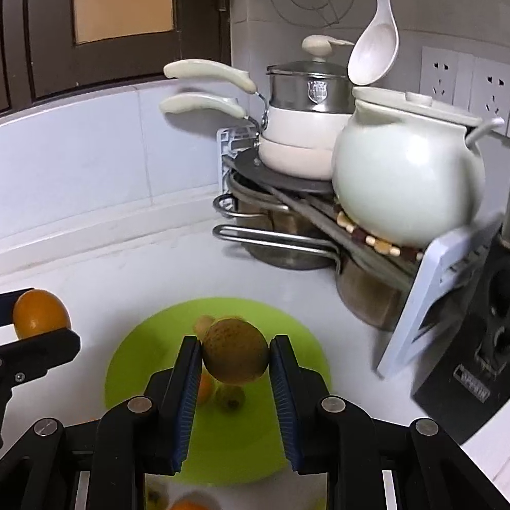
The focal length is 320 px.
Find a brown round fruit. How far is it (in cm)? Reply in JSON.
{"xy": [234, 350], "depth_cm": 10.9}
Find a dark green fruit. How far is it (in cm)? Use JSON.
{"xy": [228, 396], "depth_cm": 25.7}
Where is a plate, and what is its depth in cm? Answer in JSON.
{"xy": [237, 447], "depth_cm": 23.5}
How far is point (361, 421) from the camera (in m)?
0.069
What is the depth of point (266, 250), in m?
0.444
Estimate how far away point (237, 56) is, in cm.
48.3
